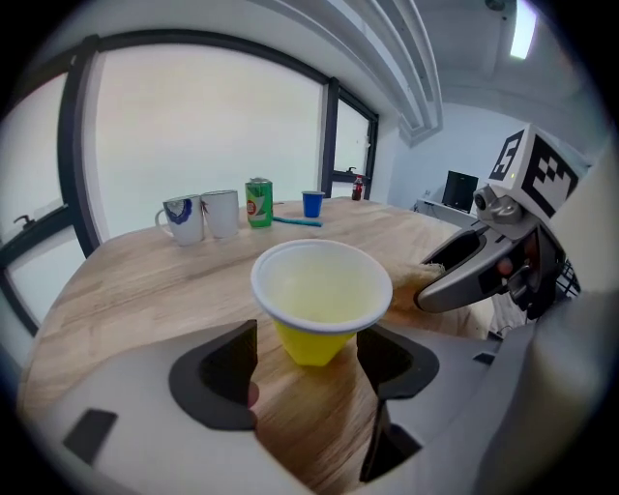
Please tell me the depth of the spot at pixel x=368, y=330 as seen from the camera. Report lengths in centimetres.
Estimated at 7.0 cm.
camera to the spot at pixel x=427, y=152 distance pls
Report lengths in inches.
It's about 67.6 in away.
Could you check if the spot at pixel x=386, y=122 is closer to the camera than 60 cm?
no
